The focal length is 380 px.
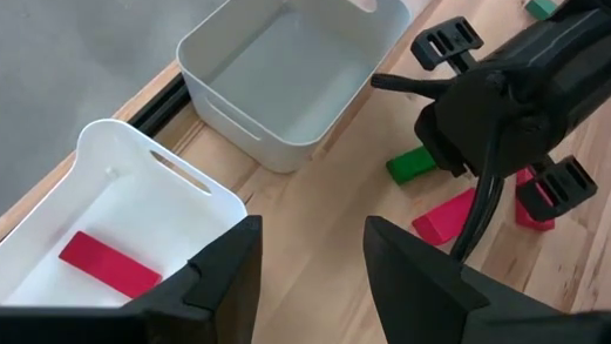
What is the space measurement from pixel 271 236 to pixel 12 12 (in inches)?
62.60

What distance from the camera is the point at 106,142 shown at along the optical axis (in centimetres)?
27.8

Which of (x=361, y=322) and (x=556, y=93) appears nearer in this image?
(x=556, y=93)

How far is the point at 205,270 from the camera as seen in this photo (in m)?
0.070

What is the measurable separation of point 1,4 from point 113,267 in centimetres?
159.3

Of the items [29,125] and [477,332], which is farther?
[29,125]

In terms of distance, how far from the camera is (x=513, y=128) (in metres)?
0.224

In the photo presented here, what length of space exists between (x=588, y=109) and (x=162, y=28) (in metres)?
1.478

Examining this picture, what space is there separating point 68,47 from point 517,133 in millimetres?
1523

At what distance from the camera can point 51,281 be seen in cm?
28.4

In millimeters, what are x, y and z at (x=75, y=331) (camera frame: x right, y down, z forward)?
(-21, 15, 33)

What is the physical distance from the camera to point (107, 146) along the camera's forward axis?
0.926 feet

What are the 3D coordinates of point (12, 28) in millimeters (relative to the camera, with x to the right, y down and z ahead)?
(-1065, -519, 1304)

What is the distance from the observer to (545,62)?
0.198 m

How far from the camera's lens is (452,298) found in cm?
6.5

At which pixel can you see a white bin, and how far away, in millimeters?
(142, 208), 319 millimeters

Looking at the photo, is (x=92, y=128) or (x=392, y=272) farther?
(x=92, y=128)

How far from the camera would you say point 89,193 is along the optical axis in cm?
30.2
